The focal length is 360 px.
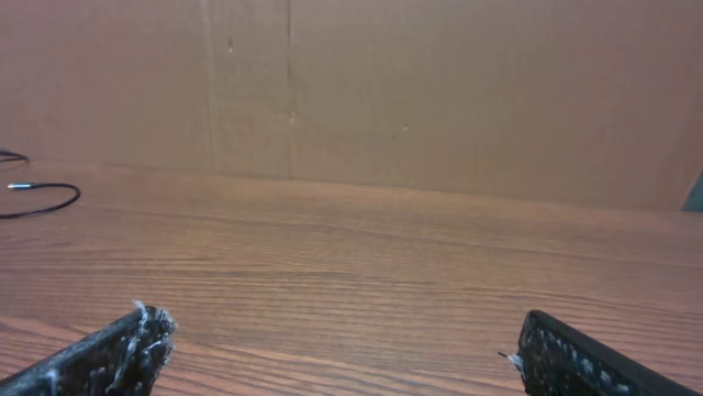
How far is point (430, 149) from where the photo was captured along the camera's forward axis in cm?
60.2

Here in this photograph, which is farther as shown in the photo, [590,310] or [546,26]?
[546,26]

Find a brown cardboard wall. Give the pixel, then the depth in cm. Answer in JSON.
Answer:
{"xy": [439, 88], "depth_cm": 55.9}

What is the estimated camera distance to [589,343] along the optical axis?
73mm

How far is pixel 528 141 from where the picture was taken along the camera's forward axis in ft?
1.886

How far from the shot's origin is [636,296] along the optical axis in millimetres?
388

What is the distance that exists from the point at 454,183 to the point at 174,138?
513mm

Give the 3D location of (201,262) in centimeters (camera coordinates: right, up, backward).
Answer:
(-17.4, -7.8, -42.0)

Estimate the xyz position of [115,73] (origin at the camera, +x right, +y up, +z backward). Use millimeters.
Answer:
(-405, 215, -615)

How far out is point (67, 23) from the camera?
589 millimetres

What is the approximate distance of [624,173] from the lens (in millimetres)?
576

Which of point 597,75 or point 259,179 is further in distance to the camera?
point 259,179

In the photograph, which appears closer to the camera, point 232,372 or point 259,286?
point 232,372

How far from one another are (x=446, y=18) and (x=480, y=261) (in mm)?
348

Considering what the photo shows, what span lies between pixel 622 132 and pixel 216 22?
658 mm

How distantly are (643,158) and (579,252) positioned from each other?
9.28 inches

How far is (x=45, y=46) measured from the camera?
24.04 inches

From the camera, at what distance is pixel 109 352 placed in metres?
0.073
